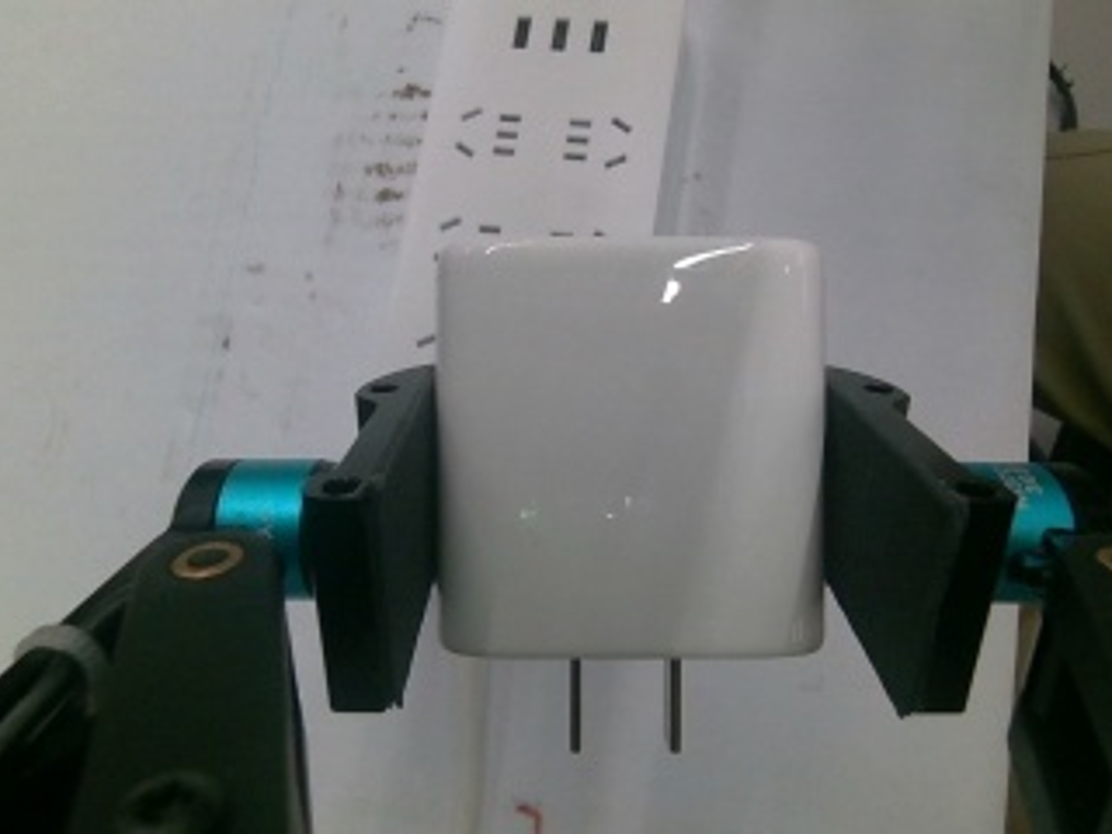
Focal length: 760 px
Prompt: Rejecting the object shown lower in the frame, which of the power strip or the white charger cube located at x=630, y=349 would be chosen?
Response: The power strip.

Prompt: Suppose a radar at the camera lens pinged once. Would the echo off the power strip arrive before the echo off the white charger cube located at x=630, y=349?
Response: No.

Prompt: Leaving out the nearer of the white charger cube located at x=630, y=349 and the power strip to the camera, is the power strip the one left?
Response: Yes.

